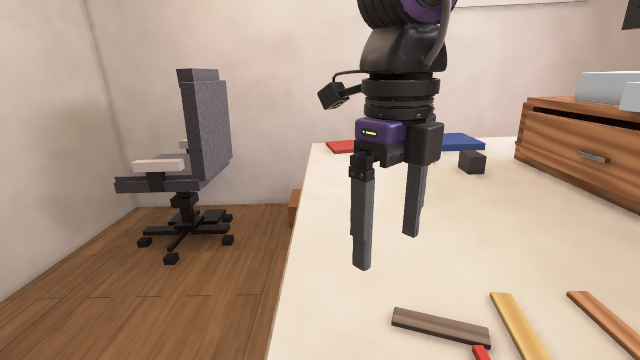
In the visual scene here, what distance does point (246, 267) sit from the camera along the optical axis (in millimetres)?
1904

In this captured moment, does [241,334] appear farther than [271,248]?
No

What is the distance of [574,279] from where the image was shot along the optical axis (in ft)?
1.87

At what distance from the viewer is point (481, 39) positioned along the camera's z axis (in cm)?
235.4

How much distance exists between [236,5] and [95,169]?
5.512 feet

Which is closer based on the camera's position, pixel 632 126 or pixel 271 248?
pixel 632 126

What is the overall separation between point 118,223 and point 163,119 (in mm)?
955

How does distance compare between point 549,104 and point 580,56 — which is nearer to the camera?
point 549,104

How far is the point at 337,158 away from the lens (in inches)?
56.98

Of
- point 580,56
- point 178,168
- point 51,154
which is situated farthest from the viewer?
point 580,56

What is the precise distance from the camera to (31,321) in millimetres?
1540

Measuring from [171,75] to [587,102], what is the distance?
2.63 m

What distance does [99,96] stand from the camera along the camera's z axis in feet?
8.08

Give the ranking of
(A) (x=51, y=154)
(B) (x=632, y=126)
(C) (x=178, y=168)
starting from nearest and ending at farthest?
(B) (x=632, y=126) → (C) (x=178, y=168) → (A) (x=51, y=154)

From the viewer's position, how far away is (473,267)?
0.62 m

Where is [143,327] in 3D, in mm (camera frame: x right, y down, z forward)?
(-852, 712, 1473)

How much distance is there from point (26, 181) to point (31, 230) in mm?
301

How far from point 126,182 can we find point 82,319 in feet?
2.47

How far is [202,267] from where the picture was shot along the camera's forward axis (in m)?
1.92

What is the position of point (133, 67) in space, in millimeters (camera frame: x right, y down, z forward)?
(-1513, -913, 2476)

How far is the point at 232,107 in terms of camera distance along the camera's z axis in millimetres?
2564

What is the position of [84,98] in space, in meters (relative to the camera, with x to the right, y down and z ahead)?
(-1.782, -0.617, 2.309)

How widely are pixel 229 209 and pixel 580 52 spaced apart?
123.14 inches
